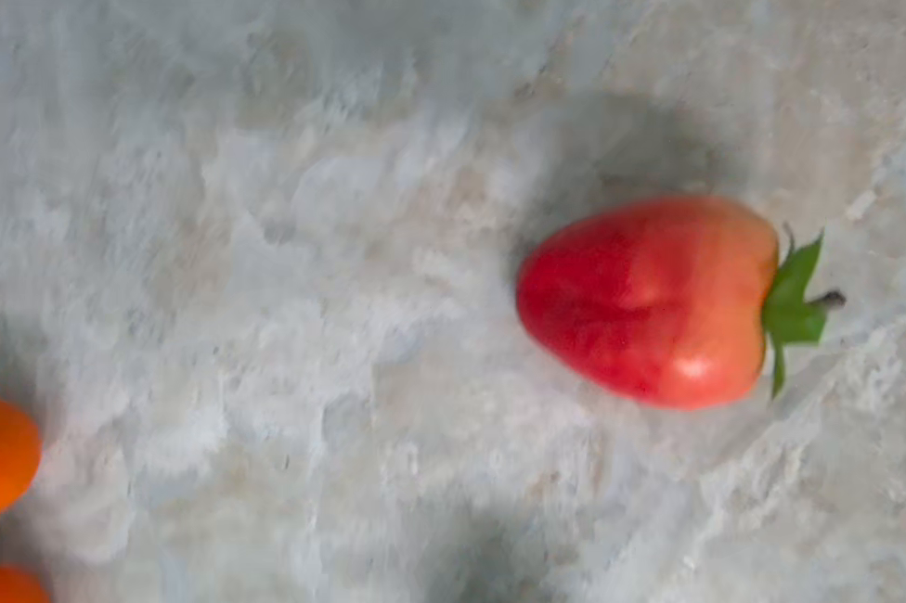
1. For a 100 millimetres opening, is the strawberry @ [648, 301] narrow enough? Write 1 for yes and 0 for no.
1
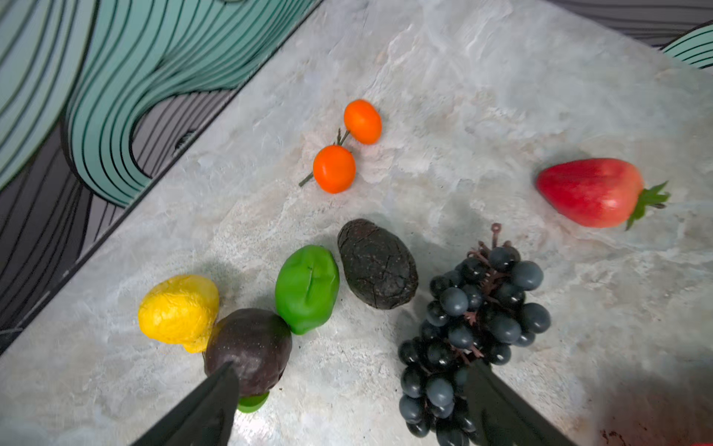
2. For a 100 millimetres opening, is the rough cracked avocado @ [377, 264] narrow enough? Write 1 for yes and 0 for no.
1
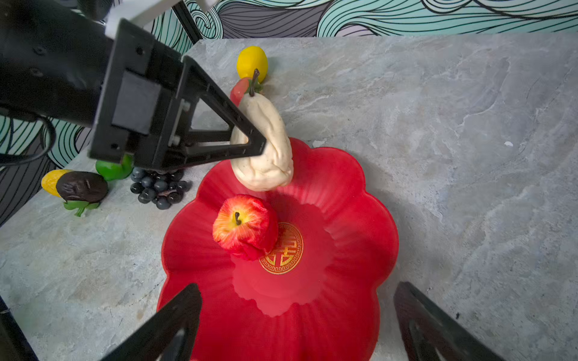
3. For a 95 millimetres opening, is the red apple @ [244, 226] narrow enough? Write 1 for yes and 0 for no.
1
